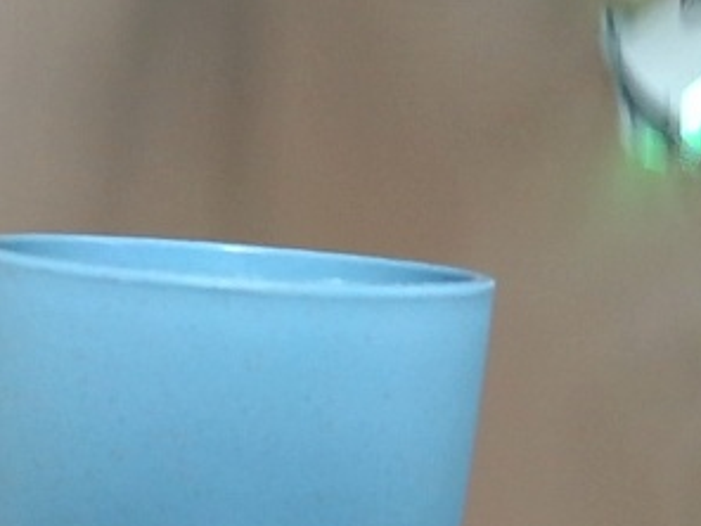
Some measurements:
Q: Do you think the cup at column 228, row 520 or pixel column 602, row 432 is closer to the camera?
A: The cup at column 228, row 520.
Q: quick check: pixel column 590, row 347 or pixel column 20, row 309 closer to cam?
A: Pixel column 20, row 309.
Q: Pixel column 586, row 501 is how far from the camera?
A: 669 mm.
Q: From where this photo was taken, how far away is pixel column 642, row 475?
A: 702 mm.
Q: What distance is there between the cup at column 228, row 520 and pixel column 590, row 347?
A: 674 mm.
